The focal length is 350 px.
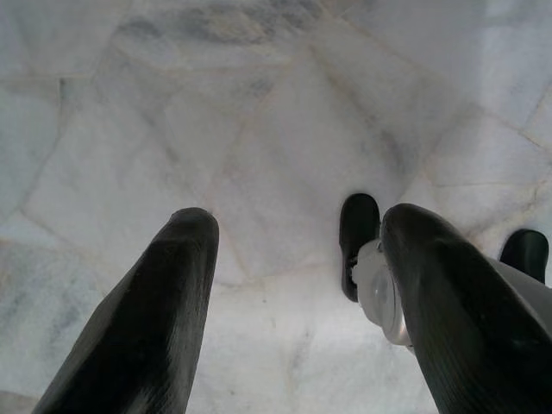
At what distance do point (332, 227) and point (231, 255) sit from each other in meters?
0.197

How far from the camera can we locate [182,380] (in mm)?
66

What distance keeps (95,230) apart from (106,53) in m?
0.350

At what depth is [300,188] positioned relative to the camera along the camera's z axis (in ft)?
2.124

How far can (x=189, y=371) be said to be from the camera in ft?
0.236

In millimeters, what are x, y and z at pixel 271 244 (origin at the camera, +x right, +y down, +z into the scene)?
(-12, 72, 657)

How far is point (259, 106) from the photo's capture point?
650mm

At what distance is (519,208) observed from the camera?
618 mm

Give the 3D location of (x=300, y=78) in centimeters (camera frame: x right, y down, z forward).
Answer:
(4.2, -23.2, 64.0)

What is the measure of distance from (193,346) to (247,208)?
588 mm

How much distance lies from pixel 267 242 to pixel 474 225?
0.375 metres

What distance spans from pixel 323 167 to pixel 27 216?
0.603m

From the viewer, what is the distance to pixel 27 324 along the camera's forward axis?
28.41 inches

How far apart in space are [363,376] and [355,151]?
0.419 m

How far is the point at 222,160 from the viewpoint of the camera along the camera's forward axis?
2.167 feet

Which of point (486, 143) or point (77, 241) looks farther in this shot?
point (77, 241)

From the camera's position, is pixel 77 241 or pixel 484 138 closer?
pixel 484 138

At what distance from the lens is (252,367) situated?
0.672m

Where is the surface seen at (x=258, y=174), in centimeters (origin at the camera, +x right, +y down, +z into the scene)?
(-3.6, -5.8, 65.4)

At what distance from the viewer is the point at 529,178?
2.017 ft
